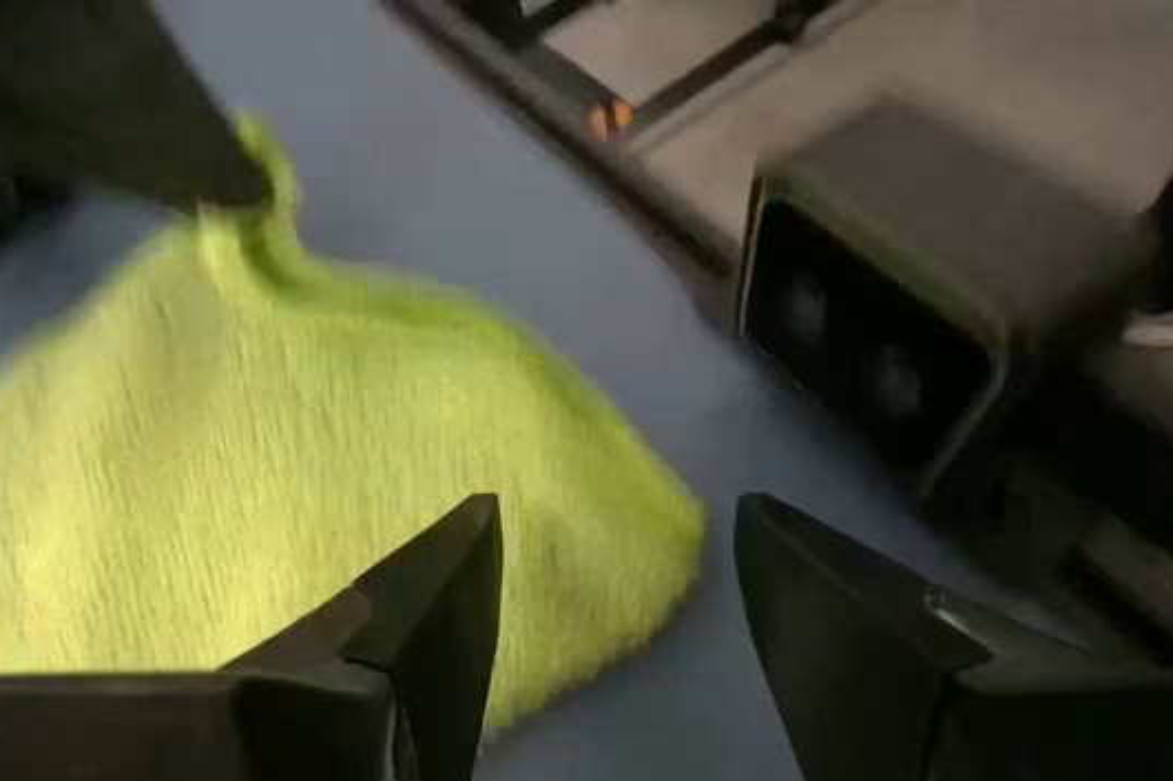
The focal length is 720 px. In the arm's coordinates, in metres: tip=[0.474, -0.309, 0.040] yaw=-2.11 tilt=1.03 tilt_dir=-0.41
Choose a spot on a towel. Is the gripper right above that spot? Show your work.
Towel: at (118, 507)
Going straight down, the gripper lands at: (635, 591)
Gap right in the image ≈ -0.115 m
Gap up in the image ≈ 0.029 m
Image right, in the arm's axes = (cos(yaw), sin(yaw)) = (cos(-2.11), sin(-2.11)) = (-0.513, -0.858)
Image up, in the arm's axes = (-sin(yaw), cos(yaw)) = (0.858, -0.513)
Move = gap right × image right + gap up × image up = -0.115 × (-0.513, -0.858) + 0.029 × (0.858, -0.513) = (0.084, 0.084) m
Target = tip + move = (0.474, -0.309) + (0.084, 0.084) = (0.558, -0.225) m
Length of the move = √(0.084² + 0.084²) = 0.119 m
Lined up (within 0.02 m)? 0.119 ≥ 0.02, so no
